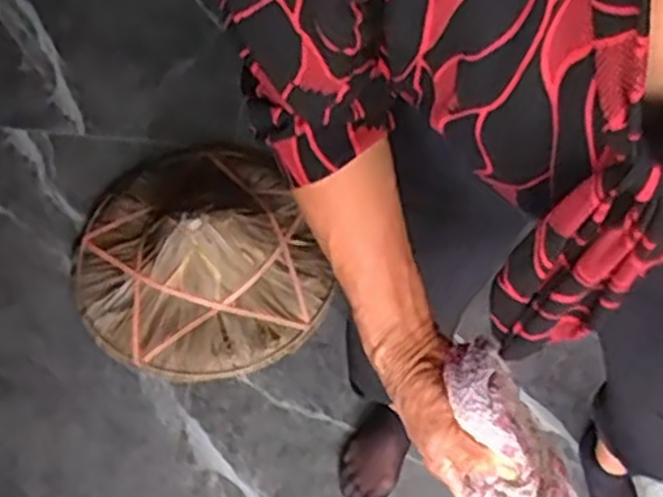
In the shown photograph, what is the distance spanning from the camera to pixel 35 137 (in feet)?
4.779

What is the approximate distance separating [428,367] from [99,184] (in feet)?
3.259

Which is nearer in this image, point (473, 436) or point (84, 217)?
point (473, 436)

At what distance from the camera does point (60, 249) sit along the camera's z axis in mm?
1362

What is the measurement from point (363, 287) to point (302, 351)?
0.766 meters

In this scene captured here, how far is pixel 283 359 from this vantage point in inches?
50.75

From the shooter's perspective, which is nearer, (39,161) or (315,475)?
(315,475)

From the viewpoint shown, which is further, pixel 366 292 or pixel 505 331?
pixel 366 292

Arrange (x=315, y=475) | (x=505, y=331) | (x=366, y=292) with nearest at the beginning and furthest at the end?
(x=505, y=331), (x=366, y=292), (x=315, y=475)

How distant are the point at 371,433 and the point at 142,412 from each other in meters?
0.341

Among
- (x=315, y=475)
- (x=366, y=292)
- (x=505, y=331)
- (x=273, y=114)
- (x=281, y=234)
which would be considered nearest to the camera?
(x=505, y=331)

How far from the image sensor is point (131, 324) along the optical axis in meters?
1.268

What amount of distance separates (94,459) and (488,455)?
0.838 meters

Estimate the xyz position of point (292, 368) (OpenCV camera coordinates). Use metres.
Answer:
(-0.059, 0.183, 1.281)

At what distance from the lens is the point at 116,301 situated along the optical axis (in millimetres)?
1311

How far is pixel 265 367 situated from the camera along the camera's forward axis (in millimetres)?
1284

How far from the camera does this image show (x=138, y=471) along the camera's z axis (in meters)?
1.202

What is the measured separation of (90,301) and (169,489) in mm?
325

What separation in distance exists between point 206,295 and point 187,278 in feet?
0.138

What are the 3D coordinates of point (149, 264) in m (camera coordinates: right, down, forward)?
(-0.277, 0.024, 1.279)

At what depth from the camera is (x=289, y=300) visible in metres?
1.307

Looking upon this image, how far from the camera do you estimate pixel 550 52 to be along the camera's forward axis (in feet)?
0.983

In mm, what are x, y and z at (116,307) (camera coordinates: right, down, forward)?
(-334, 92, 1310)
